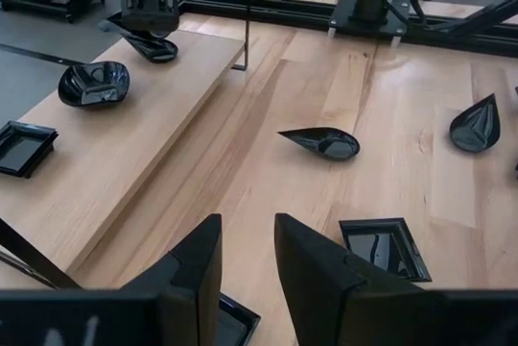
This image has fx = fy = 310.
Query: In terms of the image's left and right, which way does the square plate near (15, 149) go to reach the glossy black teardrop plate near (476, 124)?
Result: right
Query: Is the width of the glossy black teardrop plate near (476, 124) larger than 4 centimetres? Yes or no?
Result: Yes.
